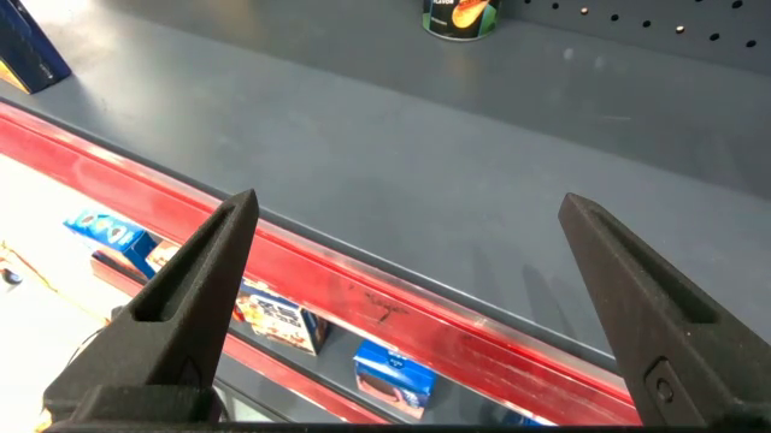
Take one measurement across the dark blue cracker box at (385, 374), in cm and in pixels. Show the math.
Real size ~ 8.1 cm
Edges: (354, 359), (429, 396)
Size in pixels = sqrt((429 - 354)**2 + (396 - 359)**2) = 84 px
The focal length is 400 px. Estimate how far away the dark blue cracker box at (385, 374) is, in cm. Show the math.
Depth = focal length * real size / size in pixels = 400 * 8.1 / 84 = 38.6 cm
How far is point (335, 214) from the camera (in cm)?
20.7
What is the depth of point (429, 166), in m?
0.224
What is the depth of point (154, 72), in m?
0.288
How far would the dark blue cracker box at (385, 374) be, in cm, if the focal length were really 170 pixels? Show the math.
Depth = focal length * real size / size in pixels = 170 * 8.1 / 84 = 16.4 cm
